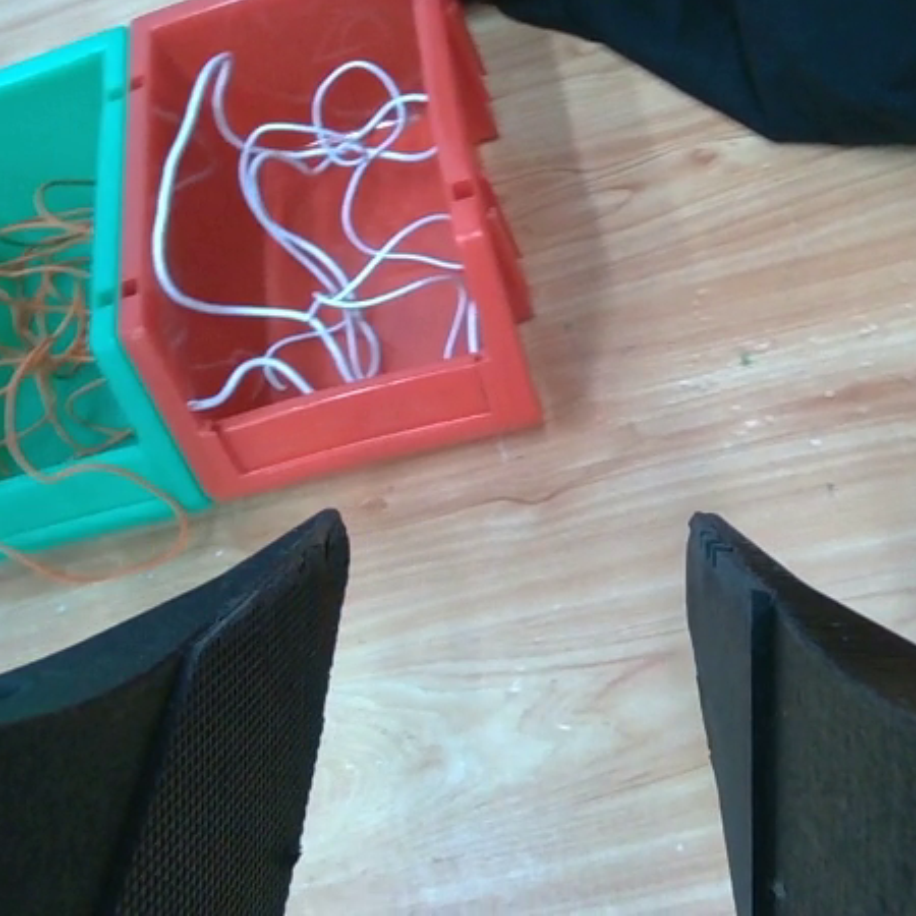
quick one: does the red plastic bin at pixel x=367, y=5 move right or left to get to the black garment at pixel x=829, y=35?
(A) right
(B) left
(A)
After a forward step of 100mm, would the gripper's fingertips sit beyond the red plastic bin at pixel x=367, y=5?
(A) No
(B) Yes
(A)
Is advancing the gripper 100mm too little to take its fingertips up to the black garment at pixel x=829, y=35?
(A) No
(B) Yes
(B)
